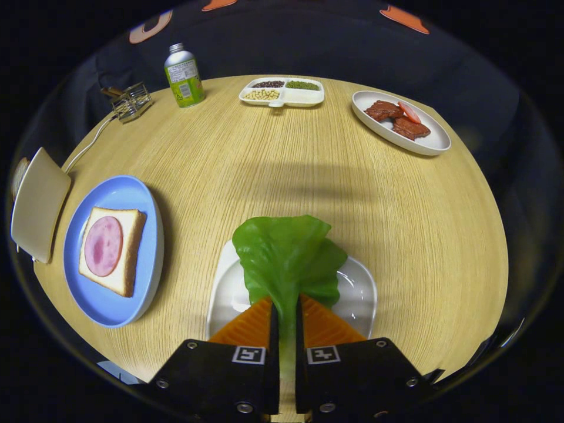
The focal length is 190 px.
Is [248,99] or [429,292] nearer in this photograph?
[429,292]

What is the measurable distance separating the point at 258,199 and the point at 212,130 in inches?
6.71

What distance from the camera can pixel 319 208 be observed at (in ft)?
0.630

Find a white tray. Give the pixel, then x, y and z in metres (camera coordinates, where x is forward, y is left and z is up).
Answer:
(356, 294), at (0.144, -0.064, -0.082)

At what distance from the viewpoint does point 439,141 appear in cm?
23.9

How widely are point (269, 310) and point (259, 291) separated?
0.024 m

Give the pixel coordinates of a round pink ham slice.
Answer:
(103, 245)

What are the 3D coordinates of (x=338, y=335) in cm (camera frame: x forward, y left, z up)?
(8.0, -3.0, -7.6)

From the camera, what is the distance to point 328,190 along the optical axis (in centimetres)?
20.3

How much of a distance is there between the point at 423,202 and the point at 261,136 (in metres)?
0.239

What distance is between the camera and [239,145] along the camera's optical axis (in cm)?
24.3

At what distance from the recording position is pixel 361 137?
248 mm

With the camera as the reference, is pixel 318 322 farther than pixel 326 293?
No

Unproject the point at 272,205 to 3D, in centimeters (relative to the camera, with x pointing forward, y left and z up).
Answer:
(19.5, 0.9, 0.7)

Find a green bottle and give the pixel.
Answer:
(184, 75)

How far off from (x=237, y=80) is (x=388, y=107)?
379 mm

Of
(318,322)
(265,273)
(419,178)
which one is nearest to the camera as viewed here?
(318,322)

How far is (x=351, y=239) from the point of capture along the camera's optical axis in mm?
175

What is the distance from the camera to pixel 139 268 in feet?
0.505

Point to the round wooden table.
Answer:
[271, 171]

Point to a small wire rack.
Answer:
(131,101)

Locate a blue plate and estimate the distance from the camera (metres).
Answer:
(141, 203), 0.183 metres

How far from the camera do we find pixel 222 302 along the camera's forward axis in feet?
0.469
